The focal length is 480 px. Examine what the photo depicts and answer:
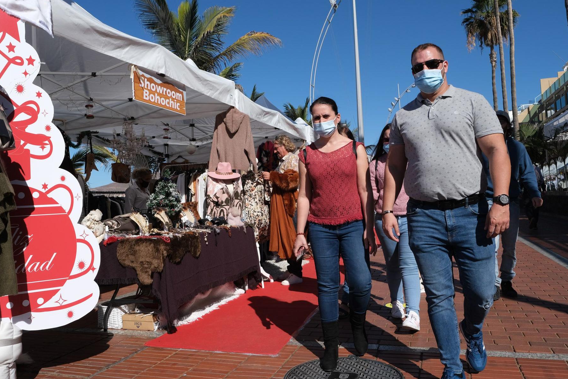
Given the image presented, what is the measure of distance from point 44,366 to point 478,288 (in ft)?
11.0

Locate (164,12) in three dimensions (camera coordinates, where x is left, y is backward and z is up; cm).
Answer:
(473, -1908, 699)

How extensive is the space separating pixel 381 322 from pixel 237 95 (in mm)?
4365

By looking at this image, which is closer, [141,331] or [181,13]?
[141,331]

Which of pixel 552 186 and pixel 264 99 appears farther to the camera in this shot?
pixel 552 186

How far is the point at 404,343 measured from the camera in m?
4.14

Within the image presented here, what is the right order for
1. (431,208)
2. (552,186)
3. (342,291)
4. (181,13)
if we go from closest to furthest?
(431,208) < (342,291) < (181,13) < (552,186)

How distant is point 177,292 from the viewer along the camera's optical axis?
4820mm

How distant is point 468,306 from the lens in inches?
120

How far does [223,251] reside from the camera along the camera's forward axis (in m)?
5.99

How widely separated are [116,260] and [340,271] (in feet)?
13.5

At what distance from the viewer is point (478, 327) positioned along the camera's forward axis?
10.2 feet

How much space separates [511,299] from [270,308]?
2774 millimetres

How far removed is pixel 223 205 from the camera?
6.99 metres

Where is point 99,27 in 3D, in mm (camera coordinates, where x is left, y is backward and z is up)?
(1893, -4962, 1663)

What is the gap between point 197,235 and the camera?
17.3ft

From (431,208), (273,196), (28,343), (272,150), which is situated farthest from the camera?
(272,150)

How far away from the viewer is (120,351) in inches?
169

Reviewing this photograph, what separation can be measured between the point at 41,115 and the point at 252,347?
8.24ft

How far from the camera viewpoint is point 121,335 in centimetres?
484

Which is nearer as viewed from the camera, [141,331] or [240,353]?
[240,353]

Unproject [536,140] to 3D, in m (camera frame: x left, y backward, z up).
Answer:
(-12.01, -23.01, 2.36)

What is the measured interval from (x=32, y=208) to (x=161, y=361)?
157 centimetres
